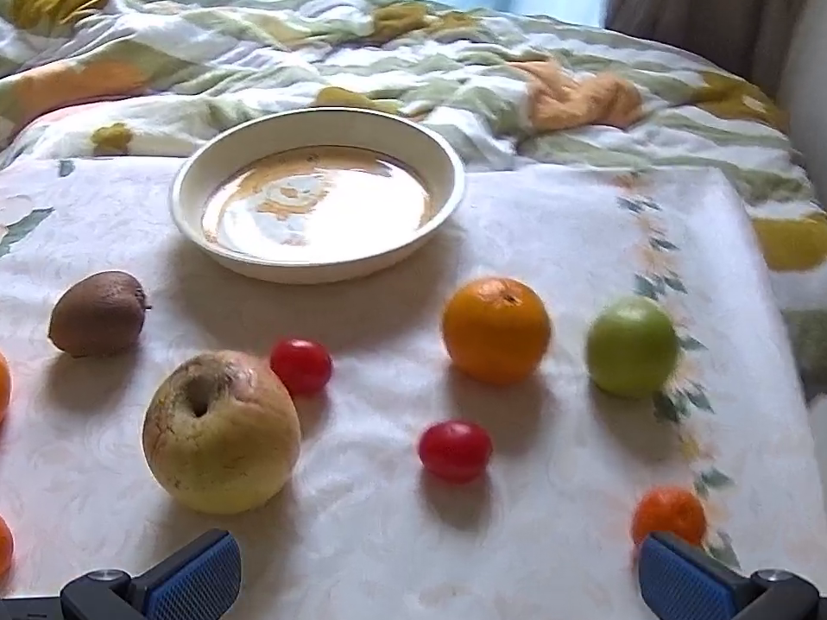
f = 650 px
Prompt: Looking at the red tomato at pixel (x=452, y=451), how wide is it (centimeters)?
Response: 3.3 cm

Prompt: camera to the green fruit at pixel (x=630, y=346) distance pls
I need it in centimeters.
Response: 31.8 cm

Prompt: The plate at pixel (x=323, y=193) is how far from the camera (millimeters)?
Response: 437 mm

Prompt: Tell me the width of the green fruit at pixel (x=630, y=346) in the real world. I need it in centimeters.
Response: 4.8 cm

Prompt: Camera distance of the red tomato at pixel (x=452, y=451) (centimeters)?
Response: 29.1 cm

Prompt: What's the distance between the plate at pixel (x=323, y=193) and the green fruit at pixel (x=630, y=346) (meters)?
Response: 0.243 m

